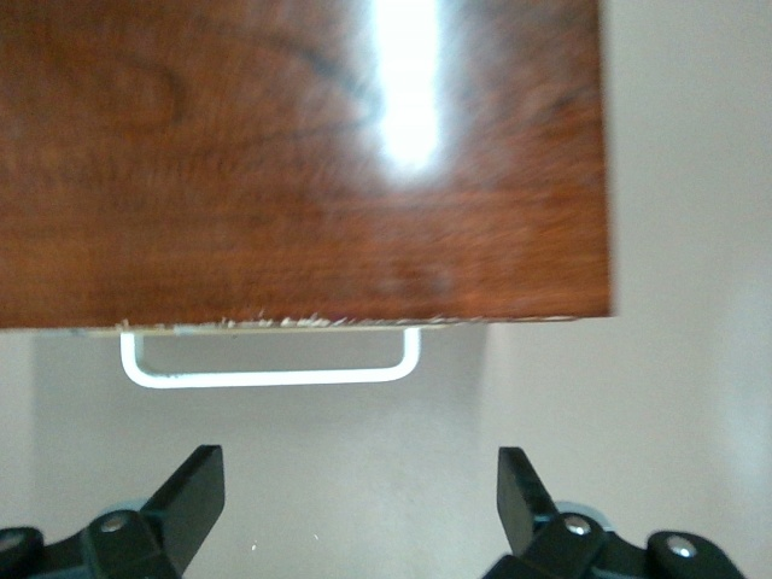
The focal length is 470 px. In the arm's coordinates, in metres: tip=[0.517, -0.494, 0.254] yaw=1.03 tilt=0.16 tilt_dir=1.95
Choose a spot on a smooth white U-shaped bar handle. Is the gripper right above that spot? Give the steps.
Smooth white U-shaped bar handle: at (148, 379)
Going straight down, the gripper lands at: (351, 375)
Error right in the image: about -0.178 m
Error up in the image: about 0.001 m
Image right, in the arm's axes = (cos(yaw), sin(yaw)) = (cos(1.03), sin(1.03)) = (0.515, 0.857)
Image up, in the arm's axes = (-sin(yaw), cos(yaw)) = (-0.857, 0.515)
Move = error right * image right + error up * image up = -0.178 * (0.515, 0.857) + 0.001 * (-0.857, 0.515) = (-0.093, -0.152) m
Goal = tip + move = (0.517, -0.494) + (-0.093, -0.152) = (0.424, -0.646) m
Length of the move = sqrt((-0.093)^2 + (-0.152)^2) = 0.178 m
Lined up (within 0.02 m)? 0.178 >= 0.02, so no
